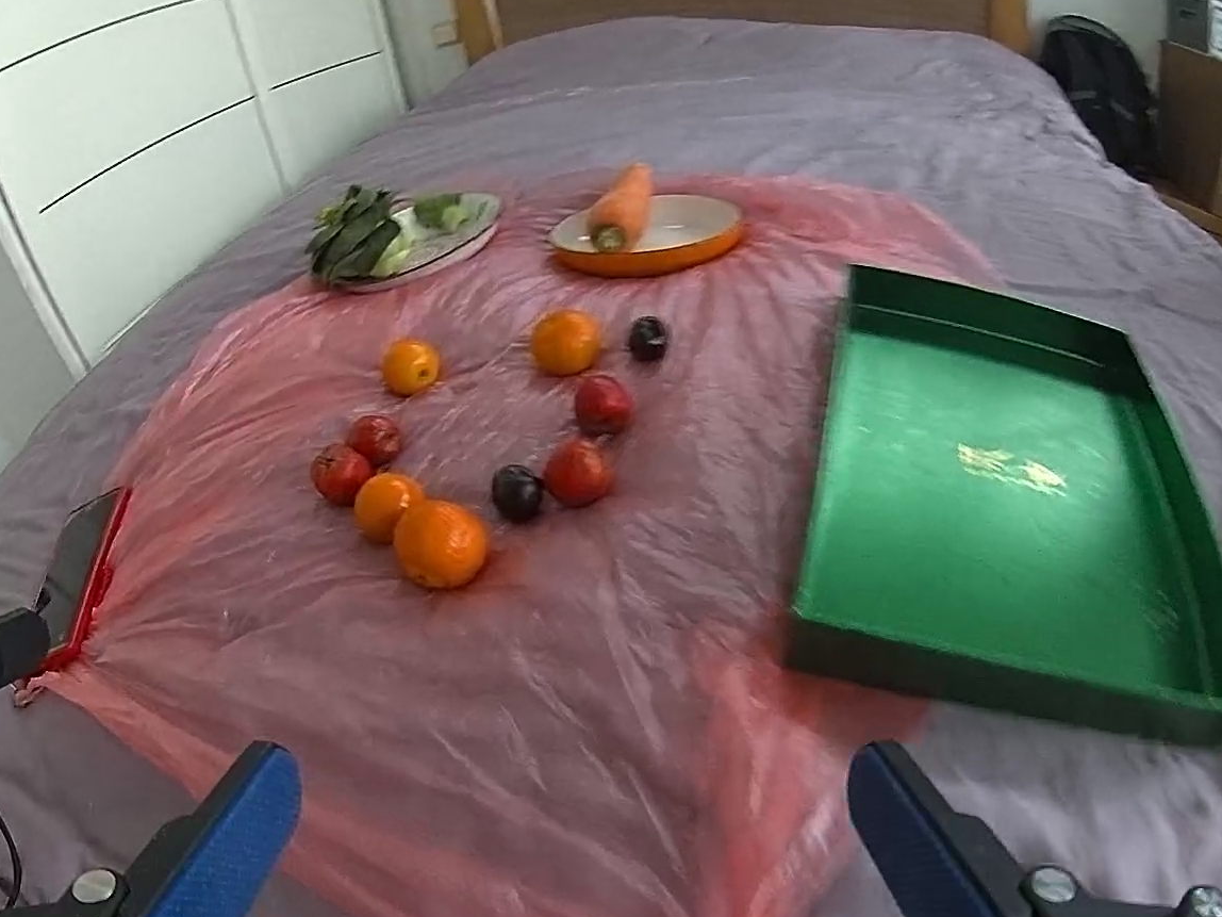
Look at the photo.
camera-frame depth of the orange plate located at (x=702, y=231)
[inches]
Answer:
It's about 20.5 in away.
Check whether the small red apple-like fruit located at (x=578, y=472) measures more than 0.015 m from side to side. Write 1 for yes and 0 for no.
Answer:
1
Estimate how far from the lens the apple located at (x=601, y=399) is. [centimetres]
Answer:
Roughly 34.4 cm from the viewpoint.
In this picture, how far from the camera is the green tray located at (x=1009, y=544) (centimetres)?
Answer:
Looks like 26.1 cm.
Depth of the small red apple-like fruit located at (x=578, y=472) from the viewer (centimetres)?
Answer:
The camera is 31.5 cm from the small red apple-like fruit located at (x=578, y=472).
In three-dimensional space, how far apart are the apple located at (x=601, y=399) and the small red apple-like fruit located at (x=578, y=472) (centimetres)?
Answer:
approx 5.4 cm
